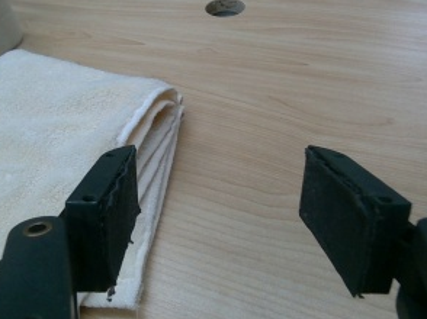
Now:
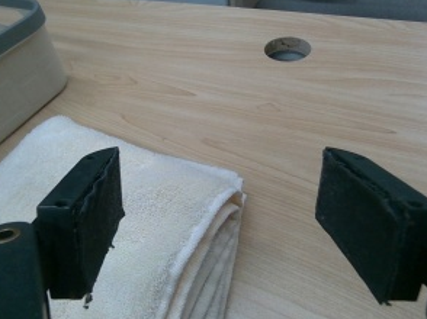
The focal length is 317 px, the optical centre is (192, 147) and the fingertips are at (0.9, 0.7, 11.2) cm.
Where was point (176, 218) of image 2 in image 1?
[123, 107]
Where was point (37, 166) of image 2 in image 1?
[0, 83]
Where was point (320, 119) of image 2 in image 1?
[249, 57]
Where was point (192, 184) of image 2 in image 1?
[136, 83]
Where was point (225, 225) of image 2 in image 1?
[163, 114]
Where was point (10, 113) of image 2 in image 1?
out of view
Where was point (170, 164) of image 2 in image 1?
[118, 75]
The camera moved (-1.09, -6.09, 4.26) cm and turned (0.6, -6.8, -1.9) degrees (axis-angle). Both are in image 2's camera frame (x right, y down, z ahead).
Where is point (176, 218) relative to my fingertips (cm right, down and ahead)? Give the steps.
In image 1: (123, 107)
Lens distortion: small
With the camera's turn undone = (123, 107) rotated by (-0.6, 6.8, 1.9) degrees = (163, 109)
Shift in y = 109 − 218 = -109 px
Pixels from centre = 109 − 147 = -38 px
Depth = (focal length × move down − pixels from centre × move ahead) ÷ shift = (317 × (-6.09) − (-38) × 4.26) ÷ (-109) = (-1930.53 − (-161.88)) ÷ (-109) = -1768.65 ÷ (-109) = 16.2 cm
Right of the camera = (x − centre x) × depth ÷ focal length = (176 − 192) × 16.2 ÷ 317 = -0.8 cm
Down from the camera = (y − centre y) × depth ÷ focal length = (218 − 147) × 16.2 ÷ 317 = 3.6 cm
Offset = (right, down, depth) − fingertips = (-0.8, 3.6, 16.2) − (0.9, 0.7, 11.2) = (-1.7, 2.9, 5.0) cm
Would closing now pinch that exact spot? no
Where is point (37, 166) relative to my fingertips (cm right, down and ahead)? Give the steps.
In image 1: (0, 83)
Lens distortion: small
With the camera's turn undone = (0, 83) rotated by (-0.6, 6.8, 1.9) degrees = (50, 85)
Shift in y = 85 − 166 = -81 px
Pixels from centre = 85 − 147 = -62 px
Depth = (focal length × move down − pixels from centre × move ahead) ÷ shift = (317 × (-6.09) − (-62) × 4.26) ÷ (-81) = (-1930.53 − (-264.12)) ÷ (-81) = -1666.41 ÷ (-81) = 20.6 cm
Right of the camera = (x − centre x) × depth ÷ focal length = (37 − 192) × 20.6 ÷ 317 = -10.1 cm
Down from the camera = (y − centre y) × depth ÷ focal length = (166 − 147) × 20.6 ÷ 317 = 1.2 cm
Offset = (right, down, depth) − fingertips = (-10.1, 1.2, 20.6) − (0.9, 0.7, 11.2) = (-11.0, 0.5, 9.4) cm
Would closing now pinch that exact spot? no
